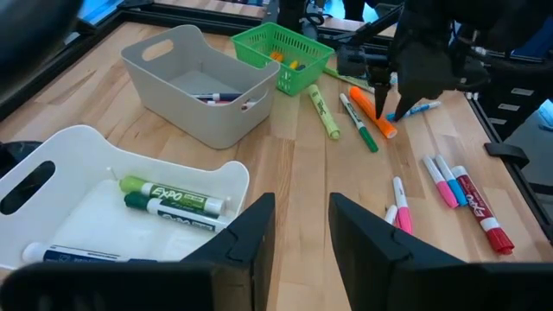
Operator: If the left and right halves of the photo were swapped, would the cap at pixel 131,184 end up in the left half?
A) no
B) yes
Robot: A
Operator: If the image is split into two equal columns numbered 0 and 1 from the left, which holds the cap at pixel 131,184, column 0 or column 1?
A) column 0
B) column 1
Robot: A
